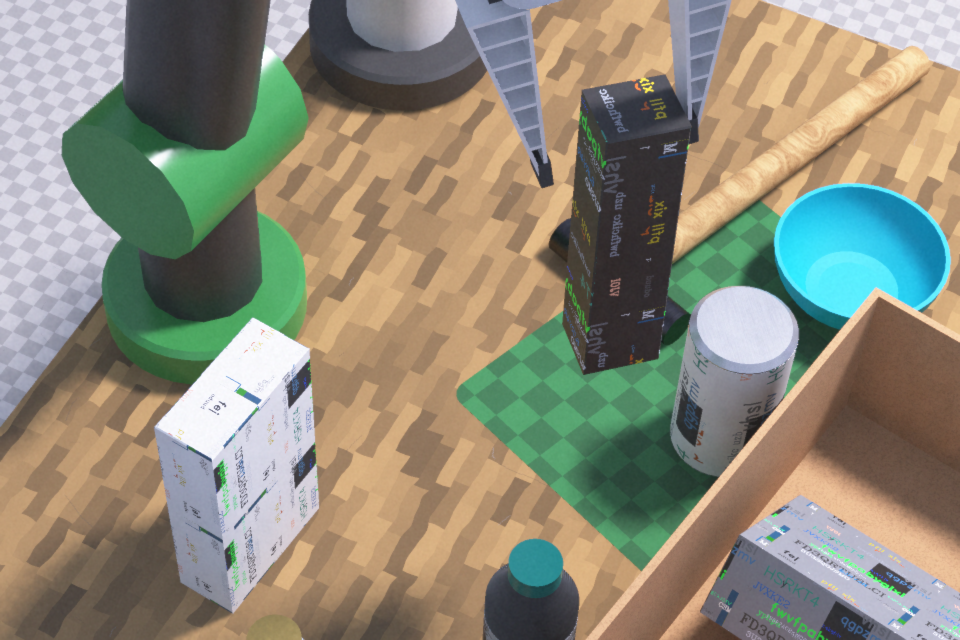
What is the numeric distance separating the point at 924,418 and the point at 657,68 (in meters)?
0.369

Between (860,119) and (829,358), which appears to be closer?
(829,358)

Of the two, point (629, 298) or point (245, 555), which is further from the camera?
point (245, 555)

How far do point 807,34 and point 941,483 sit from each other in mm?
405

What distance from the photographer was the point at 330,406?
4.433 feet

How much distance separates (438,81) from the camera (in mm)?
1489

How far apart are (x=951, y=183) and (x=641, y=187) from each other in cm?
52.9

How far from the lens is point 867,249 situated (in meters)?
1.434

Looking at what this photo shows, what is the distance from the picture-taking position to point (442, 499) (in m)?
1.311

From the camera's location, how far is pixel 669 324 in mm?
1369

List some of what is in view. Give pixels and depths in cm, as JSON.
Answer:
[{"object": "can", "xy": [731, 374], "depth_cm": 123.4}, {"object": "bottle", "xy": [531, 596], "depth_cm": 113.3}]

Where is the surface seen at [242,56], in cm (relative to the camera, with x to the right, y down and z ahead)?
(-13.2, -14.6, 115.1)

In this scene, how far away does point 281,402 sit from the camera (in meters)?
1.169

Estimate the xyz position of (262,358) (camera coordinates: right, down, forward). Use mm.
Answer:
(-122, 22, 1163)

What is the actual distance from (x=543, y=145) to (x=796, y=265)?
0.466m

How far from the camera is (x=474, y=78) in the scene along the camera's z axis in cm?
151.5

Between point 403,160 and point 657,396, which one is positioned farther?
point 403,160

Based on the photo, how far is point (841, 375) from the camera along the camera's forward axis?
129.6 cm
